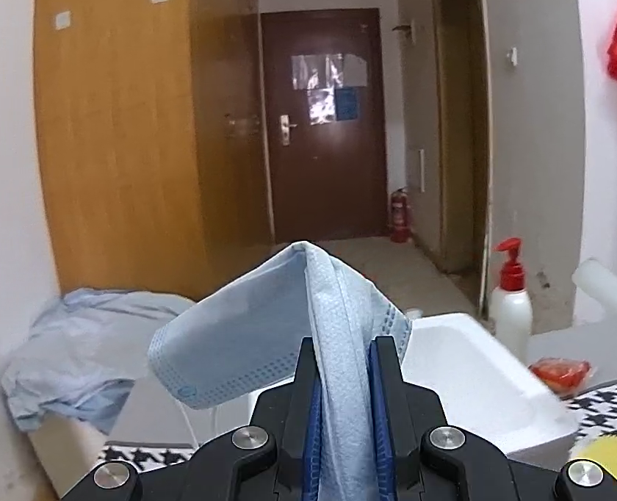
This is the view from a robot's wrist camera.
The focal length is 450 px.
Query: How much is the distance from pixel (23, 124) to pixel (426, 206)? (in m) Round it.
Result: 2.8 metres
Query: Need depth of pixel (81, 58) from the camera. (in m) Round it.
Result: 1.3 metres
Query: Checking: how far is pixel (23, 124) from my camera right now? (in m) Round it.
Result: 1.3 metres
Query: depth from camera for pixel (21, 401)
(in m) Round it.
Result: 1.0 metres
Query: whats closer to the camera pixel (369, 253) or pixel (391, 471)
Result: pixel (391, 471)
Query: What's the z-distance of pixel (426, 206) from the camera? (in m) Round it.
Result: 3.3 metres
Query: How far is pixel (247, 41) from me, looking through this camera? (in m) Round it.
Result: 2.8 metres
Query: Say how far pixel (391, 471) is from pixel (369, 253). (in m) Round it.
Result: 3.6 metres
